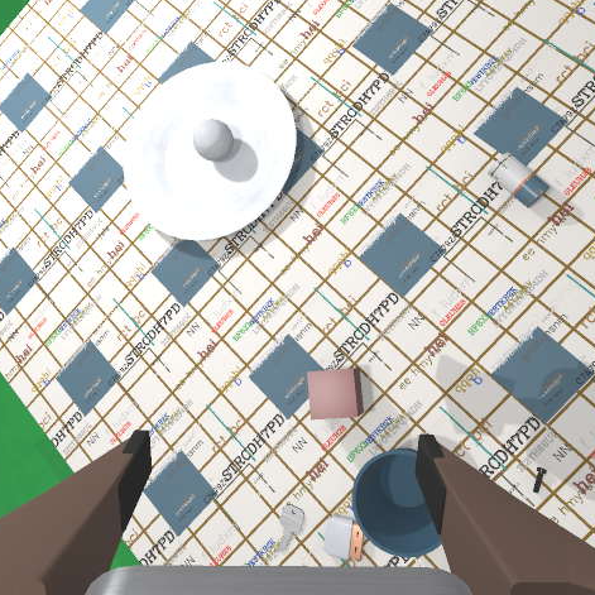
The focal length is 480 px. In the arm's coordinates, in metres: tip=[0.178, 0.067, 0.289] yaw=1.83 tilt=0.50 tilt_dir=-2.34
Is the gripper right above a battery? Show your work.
Battery: pixel (518, 180)
Where the gripper would land: (377, 393)
Gap right in the image ≈ 0.131 m
Gap up in the image ≈ 0.196 m
Image right, in the arm's axes = (cos(yaw), sin(yaw)) = (cos(1.83), sin(1.83)) = (-0.256, 0.967)
Image up, in the arm's axes = (-sin(yaw), cos(yaw)) = (-0.967, -0.256)
Move = gap right × image right + gap up × image up = 0.131 × (-0.256, 0.967) + 0.196 × (-0.967, -0.256) = (-0.223, 0.077) m
Goal = tip + move = (0.178, 0.067) + (-0.223, 0.077) = (-0.045, 0.144) m
Length of the move = √((-0.223)² + 0.077²) = 0.236 m
Lined up (within 0.02 m)? 0.236 ≥ 0.02, so no
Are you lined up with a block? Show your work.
Block: pixel (335, 393)
Where the gripper would land: (377, 393)
Gap right in the image ≈ -0.034 m
Gap up in the image ≈ 0.002 m
Image right, in the arm's axes = (cos(yaw), sin(yaw)) = (cos(1.83), sin(1.83)) = (-0.256, 0.967)
Image up, in the arm's axes = (-sin(yaw), cos(yaw)) = (-0.967, -0.256)
Move = gap right × image right + gap up × image up = -0.034 × (-0.256, 0.967) + 0.002 × (-0.967, -0.256) = (0.007, -0.033) m
Goal = tip + move = (0.178, 0.067) + (0.007, -0.033) = (0.185, 0.034) m
Length of the move = √(0.007² + (-0.033)²) = 0.034 m
Lined up (within 0.02 m)? 0.034 ≥ 0.02, so no
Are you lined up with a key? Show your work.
Key: pixel (289, 523)
Where the gripper would land: (377, 393)
Gap right in the image ≈ -0.085 m
Gap up in the image ≈ -0.125 m
Image right, in the arm's axes = (cos(yaw), sin(yaw)) = (cos(1.83), sin(1.83)) = (-0.256, 0.967)
Image up, in the arm's axes = (-sin(yaw), cos(yaw)) = (-0.967, -0.256)
Move = gap right × image right + gap up × image up = -0.085 × (-0.256, 0.967) + (-0.125) × (-0.967, -0.256) = (0.143, -0.050) m
Goal = tip + move = (0.178, 0.067) + (0.143, -0.050) = (0.321, 0.017) m
Length of the move = √(0.143² + (-0.050)²) = 0.151 m
Lined up (within 0.02 m)? 0.151 ≥ 0.02, so no
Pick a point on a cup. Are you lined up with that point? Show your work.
Cup: pixel (393, 505)
Where the gripper would land: (377, 393)
Gap right in the image ≈ 0.015 m
Gap up in the image ≈ -0.099 m
Image right, in the arm's axes = (cos(yaw), sin(yaw)) = (cos(1.83), sin(1.83)) = (-0.256, 0.967)
Image up, in the arm's axes = (-sin(yaw), cos(yaw)) = (-0.967, -0.256)
Move = gap right × image right + gap up × image up = 0.015 × (-0.256, 0.967) + (-0.099) × (-0.967, -0.256) = (0.092, 0.040) m
Goal = tip + move = (0.178, 0.067) + (0.092, 0.040) = (0.270, 0.107) m
Length of the move = √(0.092² + 0.040²) = 0.100 m
Lined up (within 0.02 m)? 0.100 ≥ 0.02, so no
